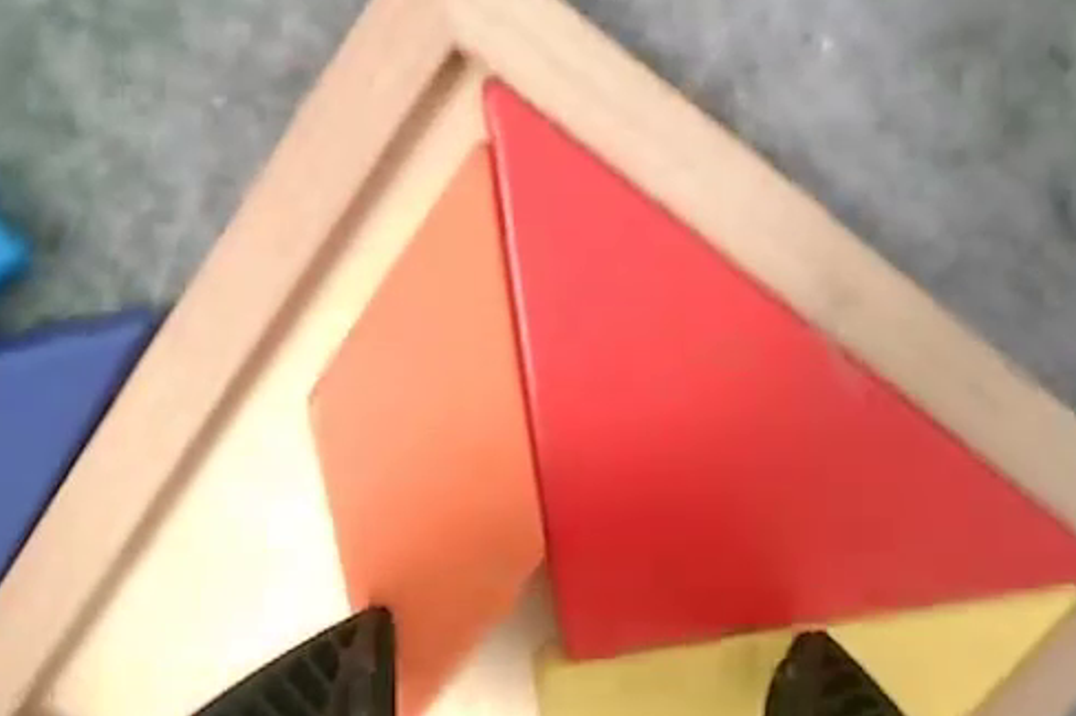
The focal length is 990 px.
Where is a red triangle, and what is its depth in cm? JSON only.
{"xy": [739, 481], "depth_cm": 12.5}
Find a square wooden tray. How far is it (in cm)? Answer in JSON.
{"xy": [177, 565], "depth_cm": 13.3}
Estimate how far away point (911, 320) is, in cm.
11.8
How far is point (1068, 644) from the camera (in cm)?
13.0
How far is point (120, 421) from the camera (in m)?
0.122
